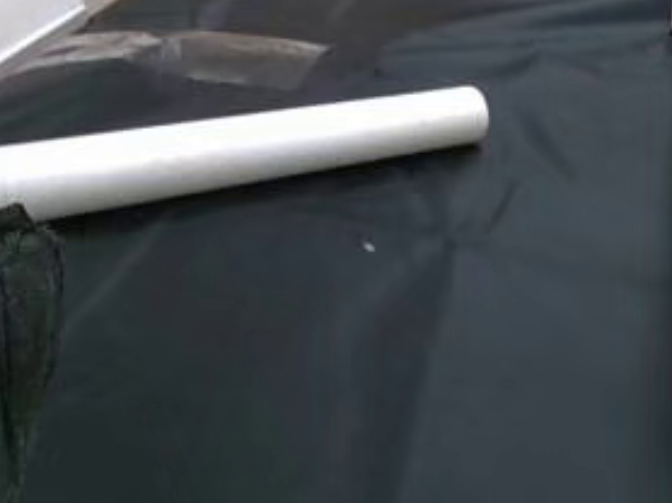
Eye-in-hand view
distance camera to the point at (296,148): 41.0 centimetres
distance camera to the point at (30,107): 48.1 centimetres
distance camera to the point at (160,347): 33.1 centimetres
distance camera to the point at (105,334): 33.6 centimetres
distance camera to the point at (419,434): 29.9 centimetres
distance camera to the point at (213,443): 29.5 centimetres
